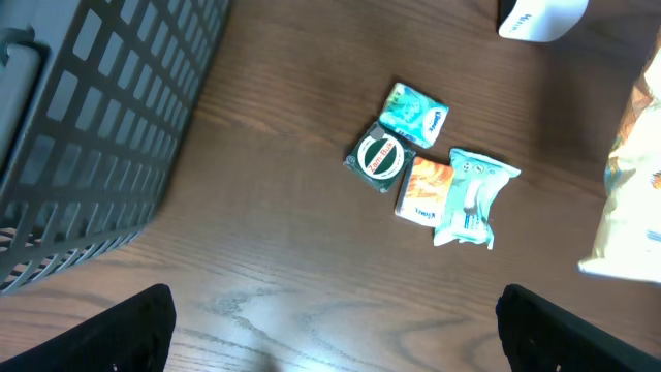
> How far from the camera would you say the point at 297,239 is, in inches? Return JSON.
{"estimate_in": 16.2}
> Calculate the distance from the point at 634,304 to the point at 122,309. I need it in inches. Return JSON.
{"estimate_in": 23.2}
> Compute the depth of the point at 66,135 in camera coordinates. I need it in inches. Return JSON.
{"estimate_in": 7.3}
> quick check: the point at 122,309 or the point at 479,331 closer to cam? Return JSON.
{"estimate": "point at 122,309"}
> From this vantage point, how far off is the point at 94,244, in inches? Return JSON.
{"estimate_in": 10.2}
> What is the depth value of the point at 338,183, in inches? Return JSON.
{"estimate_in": 16.6}
